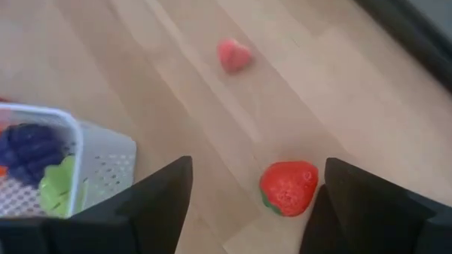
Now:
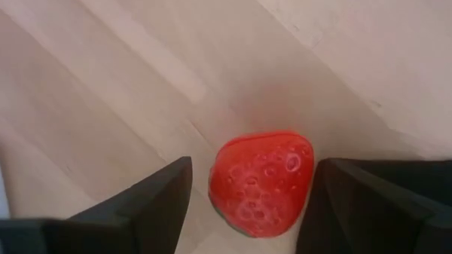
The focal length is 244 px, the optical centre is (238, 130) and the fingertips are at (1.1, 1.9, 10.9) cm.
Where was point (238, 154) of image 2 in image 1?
[279, 169]
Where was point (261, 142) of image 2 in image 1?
[291, 164]
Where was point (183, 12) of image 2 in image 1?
[259, 96]
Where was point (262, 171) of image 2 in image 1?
[291, 177]
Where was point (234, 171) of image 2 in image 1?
[278, 174]
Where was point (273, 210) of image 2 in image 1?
[295, 197]
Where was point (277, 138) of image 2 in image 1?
[299, 163]
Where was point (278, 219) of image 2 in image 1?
[297, 202]
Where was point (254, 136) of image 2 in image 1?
[287, 161]
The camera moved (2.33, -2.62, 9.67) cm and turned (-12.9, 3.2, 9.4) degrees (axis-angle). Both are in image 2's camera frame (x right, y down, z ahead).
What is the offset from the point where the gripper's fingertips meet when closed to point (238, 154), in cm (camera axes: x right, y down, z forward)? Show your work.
Same point in image 1: (279, 169)
Lens distortion: small
Corrected for the turn = (279, 169) rotated by (12.9, -3.2, -9.4) degrees = (266, 108)
Disparity in y = 108 - 154 = -46 px
Pixels from centre = 108 - 130 = -22 px
Depth = (focal length · move down - pixels from centre · move ahead) / disparity = (244 · (-2.62) - (-22) · 9.67) / (-46) = (-639.28 - (-212.74)) / (-46) = -426.54 / (-46) = 9.3 cm
Right of the camera = (x - centre x) · depth / focal length = (238 - 238) · 9.3 / 244 = 0.0 cm
Down from the camera = (y - centre y) · depth / focal length = (154 - 130) · 9.3 / 244 = 0.9 cm
From the fingertips = (right, down, depth) - fingertips = (0.0, 0.9, 9.3) - (1.1, 1.9, 10.9) = (-1.1, -1.0, -1.6) cm
Between the fingers? maybe
